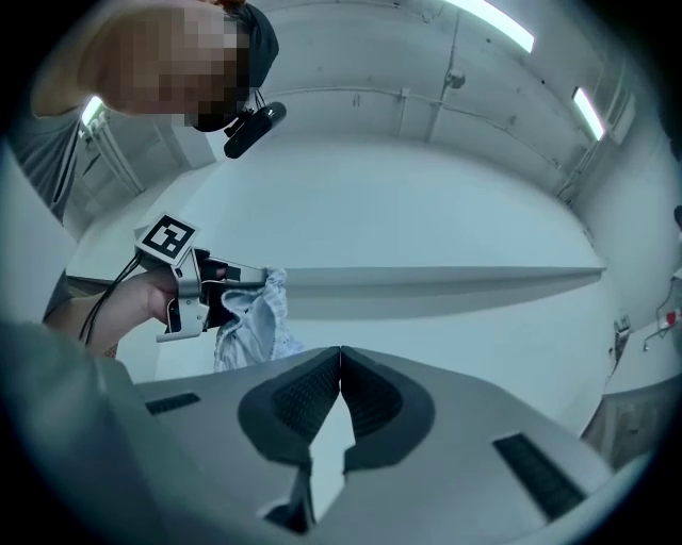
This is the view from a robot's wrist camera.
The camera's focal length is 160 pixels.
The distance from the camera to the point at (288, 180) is 830 mm.
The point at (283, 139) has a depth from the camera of 1249 mm.
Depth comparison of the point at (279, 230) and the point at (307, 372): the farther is the point at (279, 230).
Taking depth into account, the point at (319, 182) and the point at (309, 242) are 432 mm apart.
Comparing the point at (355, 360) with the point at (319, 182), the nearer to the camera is the point at (355, 360).
